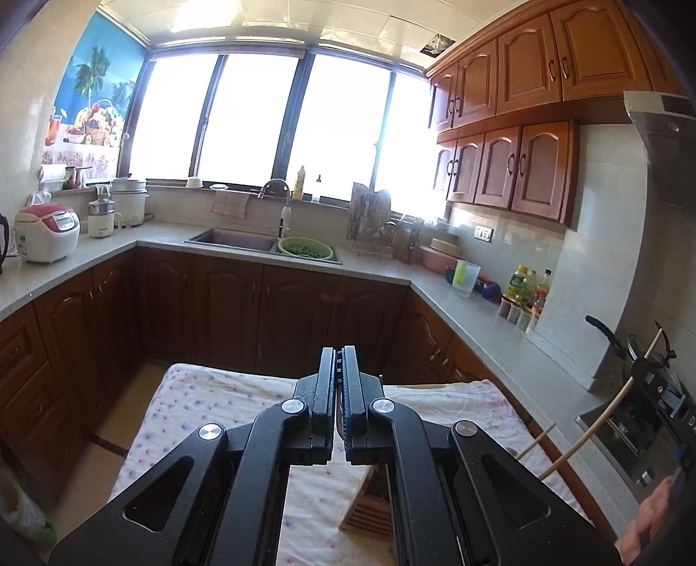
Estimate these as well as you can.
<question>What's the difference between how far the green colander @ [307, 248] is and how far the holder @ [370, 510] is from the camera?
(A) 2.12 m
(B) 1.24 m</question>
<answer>B</answer>
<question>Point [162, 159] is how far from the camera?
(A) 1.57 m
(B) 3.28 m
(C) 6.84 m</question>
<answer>A</answer>
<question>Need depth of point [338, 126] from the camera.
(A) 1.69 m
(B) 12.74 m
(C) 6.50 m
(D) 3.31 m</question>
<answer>A</answer>
